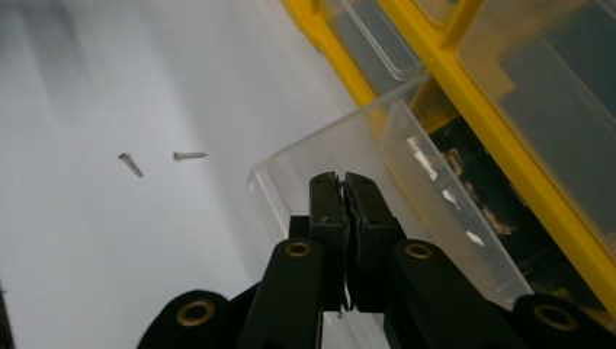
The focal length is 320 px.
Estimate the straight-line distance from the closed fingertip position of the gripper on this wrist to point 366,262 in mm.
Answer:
39

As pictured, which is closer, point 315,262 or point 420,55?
point 315,262

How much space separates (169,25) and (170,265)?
0.699ft

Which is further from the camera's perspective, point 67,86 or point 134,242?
point 67,86

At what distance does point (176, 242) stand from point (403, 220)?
0.166 m

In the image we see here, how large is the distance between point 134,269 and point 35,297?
0.248 feet

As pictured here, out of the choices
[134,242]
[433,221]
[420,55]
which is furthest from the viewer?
[134,242]

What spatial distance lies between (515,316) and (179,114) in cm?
26.3

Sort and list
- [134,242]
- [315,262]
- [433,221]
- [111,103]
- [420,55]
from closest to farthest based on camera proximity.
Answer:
[315,262] → [420,55] → [433,221] → [134,242] → [111,103]

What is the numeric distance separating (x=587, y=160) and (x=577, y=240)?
0.102 feet

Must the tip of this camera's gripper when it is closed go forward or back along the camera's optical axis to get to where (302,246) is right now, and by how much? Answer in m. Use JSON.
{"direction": "back", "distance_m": 0.039}

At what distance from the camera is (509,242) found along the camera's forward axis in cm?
20.8

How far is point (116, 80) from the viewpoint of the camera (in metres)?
0.276

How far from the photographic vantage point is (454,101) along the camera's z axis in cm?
13.1

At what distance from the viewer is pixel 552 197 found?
0.115 meters

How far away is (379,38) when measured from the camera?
15.4cm

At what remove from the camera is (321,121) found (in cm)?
25.0

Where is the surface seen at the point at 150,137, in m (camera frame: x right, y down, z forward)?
(-0.129, -0.031, 0.259)

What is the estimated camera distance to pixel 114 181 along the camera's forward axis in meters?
0.251

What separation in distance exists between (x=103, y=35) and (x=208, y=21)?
10.0 centimetres

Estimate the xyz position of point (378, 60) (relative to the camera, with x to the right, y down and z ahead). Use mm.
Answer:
(44, -71, 194)

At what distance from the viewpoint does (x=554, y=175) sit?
0.113m

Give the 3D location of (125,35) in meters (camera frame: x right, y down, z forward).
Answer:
(-0.167, -0.129, 0.288)

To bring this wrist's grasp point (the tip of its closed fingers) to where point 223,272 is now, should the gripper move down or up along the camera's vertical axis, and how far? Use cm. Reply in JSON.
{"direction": "down", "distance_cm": 6.1}

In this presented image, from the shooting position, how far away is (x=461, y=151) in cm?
22.4

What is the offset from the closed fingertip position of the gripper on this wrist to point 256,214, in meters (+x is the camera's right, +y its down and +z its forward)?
(-0.046, 0.021, 0.122)

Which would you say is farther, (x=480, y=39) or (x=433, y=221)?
(x=433, y=221)
